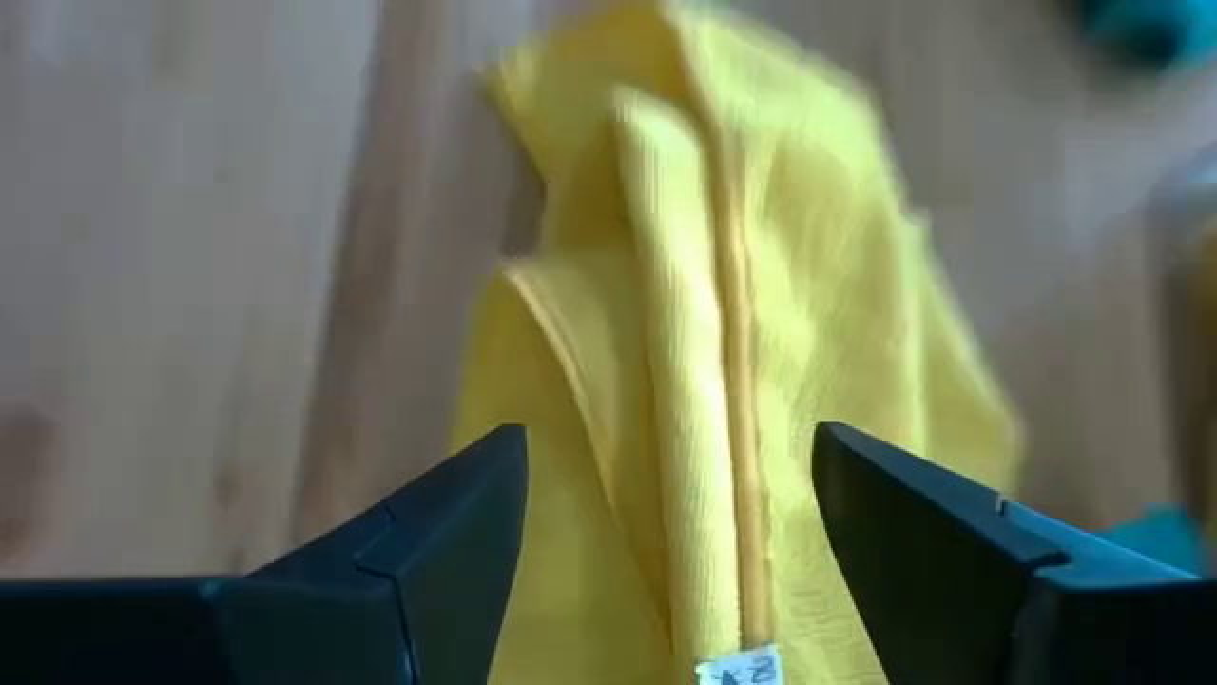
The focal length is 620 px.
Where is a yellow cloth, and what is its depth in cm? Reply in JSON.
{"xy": [725, 311], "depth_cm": 14.3}
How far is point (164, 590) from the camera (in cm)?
3.5
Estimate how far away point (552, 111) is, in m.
0.18
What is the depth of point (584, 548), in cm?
13.4
